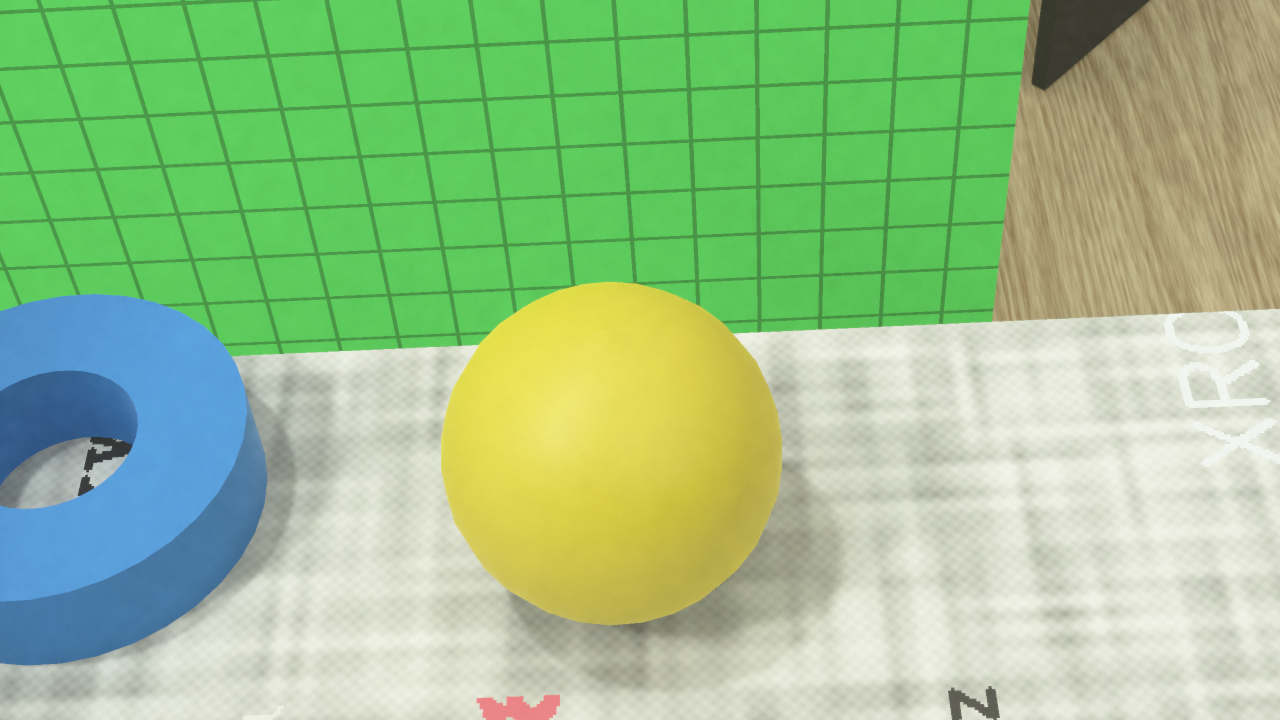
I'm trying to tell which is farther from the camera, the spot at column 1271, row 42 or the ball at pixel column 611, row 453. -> the spot at column 1271, row 42
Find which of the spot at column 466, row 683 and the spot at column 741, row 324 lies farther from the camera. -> the spot at column 741, row 324
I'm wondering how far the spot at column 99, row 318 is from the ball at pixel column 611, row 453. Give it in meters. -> roughly 0.121 m
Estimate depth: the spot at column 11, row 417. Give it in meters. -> roughly 0.359 m
